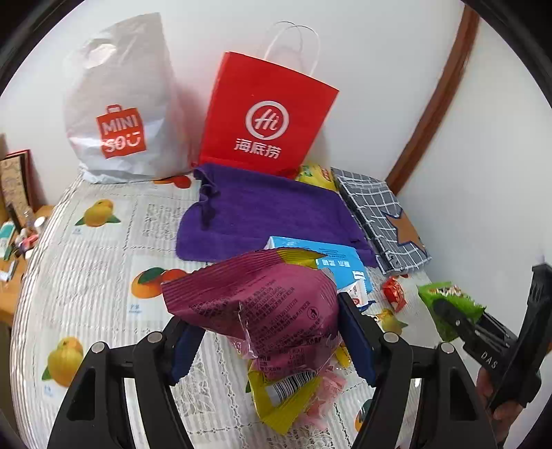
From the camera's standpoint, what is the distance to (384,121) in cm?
54.3

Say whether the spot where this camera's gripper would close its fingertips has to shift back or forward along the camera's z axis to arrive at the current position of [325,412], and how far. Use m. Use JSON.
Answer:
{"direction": "forward", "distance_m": 0.044}

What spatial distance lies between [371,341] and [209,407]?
7.45 inches

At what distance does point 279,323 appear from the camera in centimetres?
8.1

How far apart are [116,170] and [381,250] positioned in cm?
56.7

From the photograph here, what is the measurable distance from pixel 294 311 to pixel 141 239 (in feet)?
0.905

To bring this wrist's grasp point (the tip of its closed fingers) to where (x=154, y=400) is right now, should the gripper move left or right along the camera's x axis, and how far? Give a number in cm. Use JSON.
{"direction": "left", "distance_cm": 3.4}

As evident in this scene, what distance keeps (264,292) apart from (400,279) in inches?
18.44

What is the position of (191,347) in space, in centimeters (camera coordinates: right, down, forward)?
(-3.5, 4.7, 7.9)

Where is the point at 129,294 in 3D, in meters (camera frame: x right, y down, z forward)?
(-0.175, 0.066, 0.211)

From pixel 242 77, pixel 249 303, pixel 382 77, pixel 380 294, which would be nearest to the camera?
pixel 249 303

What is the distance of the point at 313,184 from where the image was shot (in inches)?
20.17

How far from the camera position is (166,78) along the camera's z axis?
0.749ft

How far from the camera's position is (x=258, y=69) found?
0.283m

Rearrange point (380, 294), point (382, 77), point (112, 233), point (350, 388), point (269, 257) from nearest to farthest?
1. point (269, 257)
2. point (350, 388)
3. point (112, 233)
4. point (380, 294)
5. point (382, 77)

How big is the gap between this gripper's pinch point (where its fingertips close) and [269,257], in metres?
0.033

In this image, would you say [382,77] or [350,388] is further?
[382,77]

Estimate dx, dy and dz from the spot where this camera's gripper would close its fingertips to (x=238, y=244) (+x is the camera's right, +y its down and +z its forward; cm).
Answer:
(-4.6, -2.9, 16.1)

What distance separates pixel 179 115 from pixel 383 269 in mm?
522

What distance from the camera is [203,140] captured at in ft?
1.219

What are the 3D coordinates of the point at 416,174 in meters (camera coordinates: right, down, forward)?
(0.546, -0.248, 0.642)

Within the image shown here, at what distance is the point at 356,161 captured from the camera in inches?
25.42

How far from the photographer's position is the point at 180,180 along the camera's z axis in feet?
1.295

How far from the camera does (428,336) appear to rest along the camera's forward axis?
33.0cm

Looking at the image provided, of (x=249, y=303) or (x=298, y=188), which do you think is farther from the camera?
(x=298, y=188)

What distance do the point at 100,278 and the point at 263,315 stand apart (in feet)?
0.824

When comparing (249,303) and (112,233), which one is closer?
(249,303)
